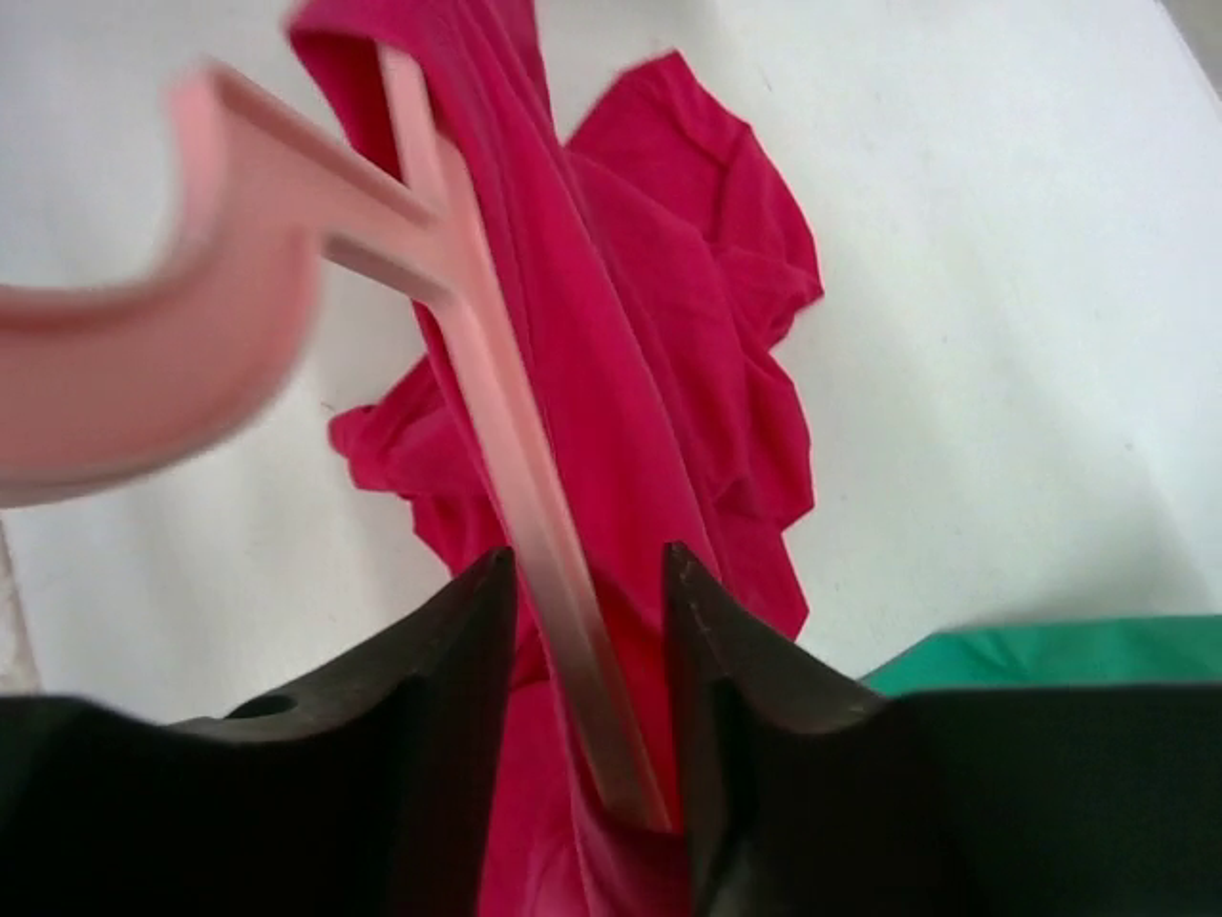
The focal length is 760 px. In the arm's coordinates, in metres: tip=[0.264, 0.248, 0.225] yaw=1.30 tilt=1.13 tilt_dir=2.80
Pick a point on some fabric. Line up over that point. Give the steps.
Fabric: at (652, 243)
Where the gripper would land: (588, 561)
Offset right in the image ≈ 0.047 m
Offset up in the image ≈ 0.167 m
Image right, in the arm's axes = (cos(yaw), sin(yaw)) = (cos(1.30), sin(1.30)) = (0.267, 0.964)
Image up, in the arm's axes = (-sin(yaw), cos(yaw)) = (-0.964, 0.267)
Move = offset right × image right + offset up × image up = 0.047 × (0.267, 0.964) + 0.167 × (-0.964, 0.267) = (-0.148, 0.090) m
Target = tip + move = (0.264, 0.248) + (-0.148, 0.090) = (0.116, 0.338) m
Distance to move = √((-0.148)² + 0.090²) = 0.173 m
Lined up to begin with (within 0.02 m)? 0.173 ≥ 0.02, so no
